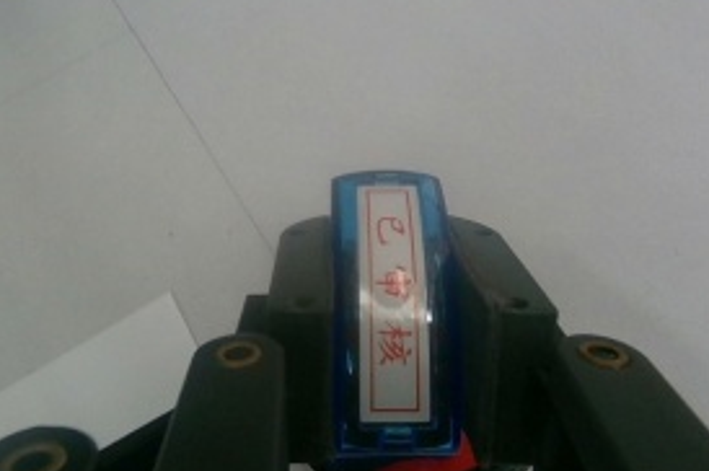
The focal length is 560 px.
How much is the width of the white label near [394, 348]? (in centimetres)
~1.0 cm
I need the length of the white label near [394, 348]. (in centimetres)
~3.8 cm
